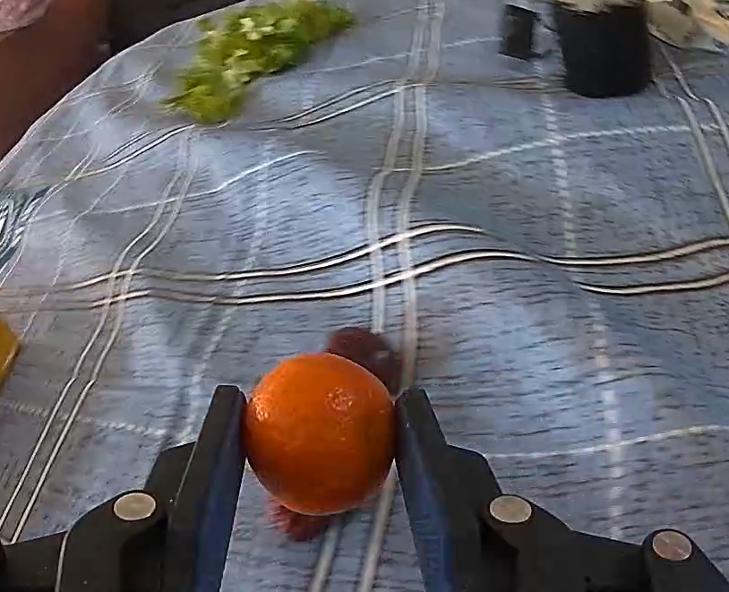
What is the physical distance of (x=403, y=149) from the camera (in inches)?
10.88

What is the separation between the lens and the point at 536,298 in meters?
0.174

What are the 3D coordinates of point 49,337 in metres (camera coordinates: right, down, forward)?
(-0.173, 0.025, 0.269)

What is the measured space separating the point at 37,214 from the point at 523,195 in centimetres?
35.5

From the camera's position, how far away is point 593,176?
0.710 ft

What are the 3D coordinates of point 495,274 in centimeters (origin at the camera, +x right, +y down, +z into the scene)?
(4.5, -0.7, 18.7)

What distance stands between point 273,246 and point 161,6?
148.6cm

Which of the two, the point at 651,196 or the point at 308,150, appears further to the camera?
the point at 308,150

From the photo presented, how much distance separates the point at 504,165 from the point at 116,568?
0.225 m

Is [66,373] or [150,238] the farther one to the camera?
[150,238]

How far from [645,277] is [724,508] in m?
0.092

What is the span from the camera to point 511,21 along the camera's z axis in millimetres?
295

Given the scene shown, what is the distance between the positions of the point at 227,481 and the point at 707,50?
332mm

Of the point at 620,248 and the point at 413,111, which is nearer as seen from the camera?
the point at 620,248

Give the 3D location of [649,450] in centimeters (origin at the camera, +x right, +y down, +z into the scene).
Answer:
(7.9, 4.3, 13.4)

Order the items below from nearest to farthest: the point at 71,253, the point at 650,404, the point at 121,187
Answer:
the point at 650,404 → the point at 71,253 → the point at 121,187

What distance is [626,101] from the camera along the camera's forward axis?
0.778ft

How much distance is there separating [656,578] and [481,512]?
0.030m

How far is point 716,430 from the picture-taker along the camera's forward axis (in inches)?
4.87

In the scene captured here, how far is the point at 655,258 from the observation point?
185 mm

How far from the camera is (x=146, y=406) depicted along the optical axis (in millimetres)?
215

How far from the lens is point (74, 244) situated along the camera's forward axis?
12.63 inches

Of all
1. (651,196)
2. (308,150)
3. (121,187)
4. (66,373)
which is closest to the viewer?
(651,196)
